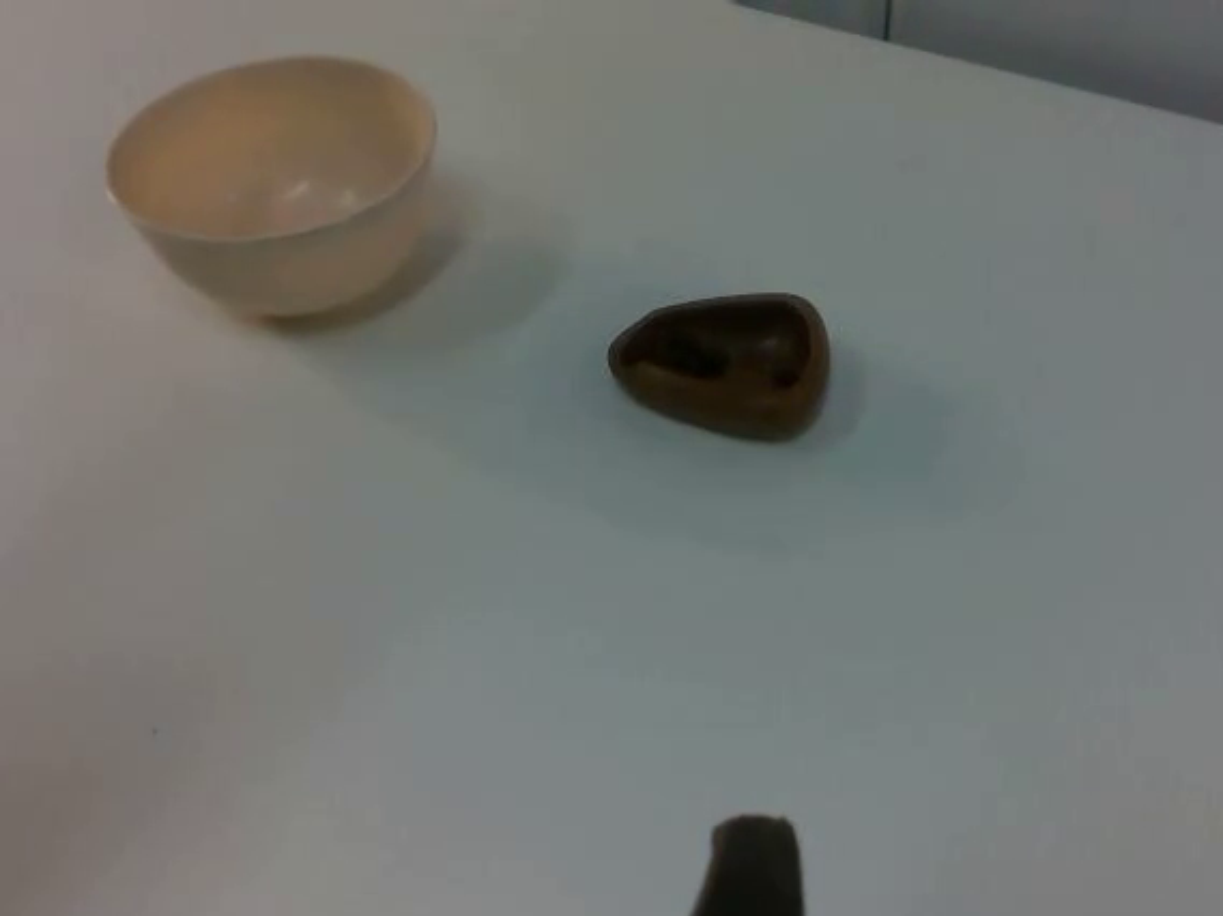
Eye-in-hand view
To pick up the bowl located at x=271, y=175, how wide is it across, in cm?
13.8 centimetres
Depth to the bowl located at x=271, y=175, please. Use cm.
65.1 centimetres
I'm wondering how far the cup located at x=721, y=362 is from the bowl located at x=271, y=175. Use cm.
25.6 centimetres
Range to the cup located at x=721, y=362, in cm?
57.1 centimetres
